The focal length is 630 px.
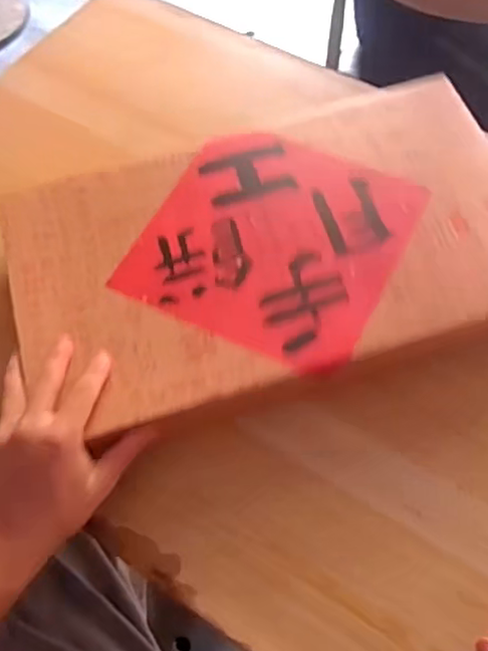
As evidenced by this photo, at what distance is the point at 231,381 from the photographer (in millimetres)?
519

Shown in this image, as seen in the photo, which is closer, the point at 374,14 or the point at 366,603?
the point at 366,603

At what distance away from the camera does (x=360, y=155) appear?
616mm

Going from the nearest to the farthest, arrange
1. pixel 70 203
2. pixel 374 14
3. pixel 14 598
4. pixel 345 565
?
pixel 14 598
pixel 345 565
pixel 70 203
pixel 374 14

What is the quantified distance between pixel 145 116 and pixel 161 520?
1.706 feet

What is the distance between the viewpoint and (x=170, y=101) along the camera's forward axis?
0.813 metres

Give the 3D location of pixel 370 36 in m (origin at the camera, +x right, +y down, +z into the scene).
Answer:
(0.258, -0.589, 1.282)

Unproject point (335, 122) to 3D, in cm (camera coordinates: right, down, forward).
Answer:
(9.3, -20.6, 63.6)

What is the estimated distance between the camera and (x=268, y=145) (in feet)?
2.062

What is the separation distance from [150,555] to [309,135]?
1.380 feet

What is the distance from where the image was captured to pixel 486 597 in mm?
485

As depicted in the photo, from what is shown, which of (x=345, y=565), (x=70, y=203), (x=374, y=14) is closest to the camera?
(x=345, y=565)

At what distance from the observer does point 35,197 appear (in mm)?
630

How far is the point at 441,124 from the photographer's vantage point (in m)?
0.617

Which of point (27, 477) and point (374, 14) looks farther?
point (374, 14)

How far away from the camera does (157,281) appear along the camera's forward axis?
0.571m

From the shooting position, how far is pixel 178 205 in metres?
0.610

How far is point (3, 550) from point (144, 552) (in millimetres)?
108

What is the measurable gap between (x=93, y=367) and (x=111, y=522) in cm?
12.9

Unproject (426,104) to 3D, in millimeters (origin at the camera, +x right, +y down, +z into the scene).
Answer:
(185, -223, 634)

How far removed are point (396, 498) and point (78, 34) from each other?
0.704 meters

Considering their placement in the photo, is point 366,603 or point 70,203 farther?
point 70,203

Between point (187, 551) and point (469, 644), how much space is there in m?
0.228
